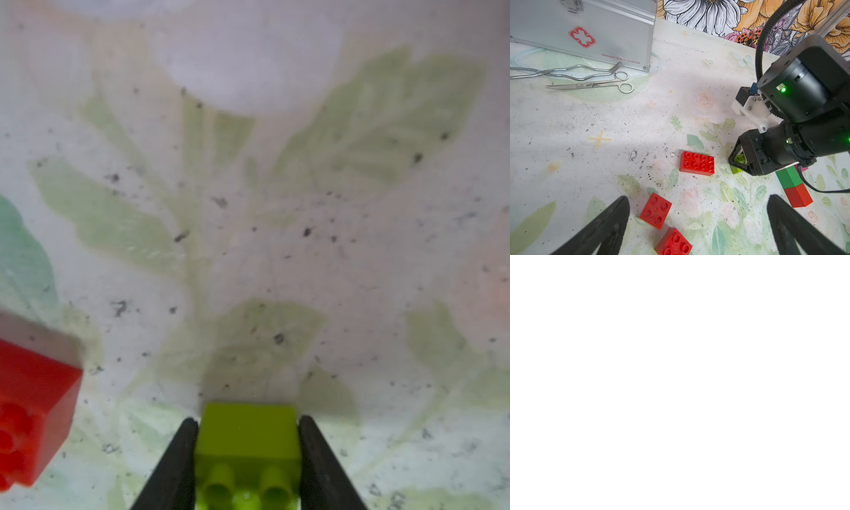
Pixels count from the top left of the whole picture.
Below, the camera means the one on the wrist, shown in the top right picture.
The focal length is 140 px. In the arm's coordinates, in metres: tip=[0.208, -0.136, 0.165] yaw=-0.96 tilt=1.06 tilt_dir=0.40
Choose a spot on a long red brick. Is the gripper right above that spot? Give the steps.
Long red brick: at (697, 163)
Going straight down, the gripper lands at: (668, 211)
Error right in the picture ≈ 0.048 m
Error up in the picture ≈ 0.072 m
Picture right, in the arm's axes = (cos(yaw), sin(yaw)) = (cos(-0.96), sin(-0.96)) = (0.574, -0.819)
Picture up, in the arm's axes = (-sin(yaw), cos(yaw)) = (0.819, 0.574)
Move = error right · picture right + error up · picture up = 0.048 · (0.574, -0.819) + 0.072 · (0.819, 0.574) = (0.087, 0.002) m
Goal = tip + move = (0.208, -0.136) + (0.087, 0.002) = (0.295, -0.134) m
Distance to move = √(0.087² + 0.002²) = 0.087 m
Lined up (within 0.02 m)? 0.087 ≥ 0.02, so no
